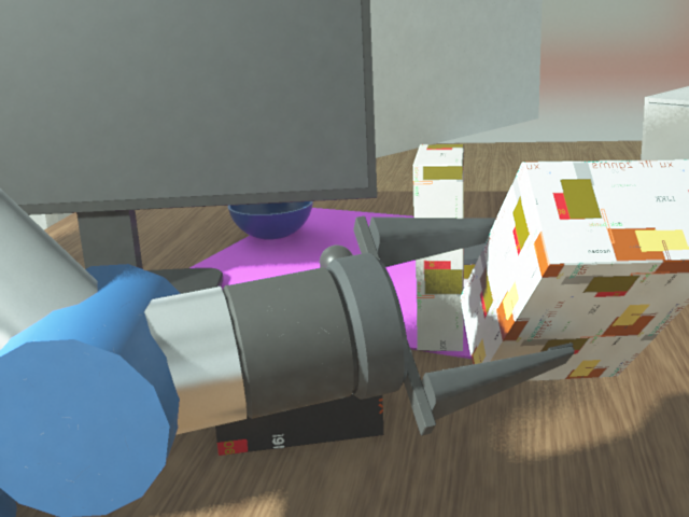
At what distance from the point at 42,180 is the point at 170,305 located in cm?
49.4

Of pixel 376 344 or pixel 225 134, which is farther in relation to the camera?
pixel 225 134

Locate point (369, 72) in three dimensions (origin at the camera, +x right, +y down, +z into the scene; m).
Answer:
(0.025, -0.182, 0.820)

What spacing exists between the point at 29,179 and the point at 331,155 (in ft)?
1.011

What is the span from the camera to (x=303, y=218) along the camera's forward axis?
108.5cm

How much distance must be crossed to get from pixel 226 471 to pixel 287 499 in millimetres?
59

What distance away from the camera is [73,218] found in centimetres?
126.1

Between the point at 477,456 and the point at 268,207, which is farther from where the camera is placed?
the point at 268,207

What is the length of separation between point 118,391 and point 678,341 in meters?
0.553

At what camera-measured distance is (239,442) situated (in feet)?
1.994

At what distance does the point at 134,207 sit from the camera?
86.2 cm

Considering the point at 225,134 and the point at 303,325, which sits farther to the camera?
the point at 225,134

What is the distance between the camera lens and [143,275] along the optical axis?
1.494 ft

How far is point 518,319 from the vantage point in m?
0.452

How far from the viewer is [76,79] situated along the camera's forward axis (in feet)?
2.687

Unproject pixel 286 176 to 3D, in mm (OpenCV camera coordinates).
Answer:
(-59, -84, 852)

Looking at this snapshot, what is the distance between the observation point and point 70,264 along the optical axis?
0.424 metres

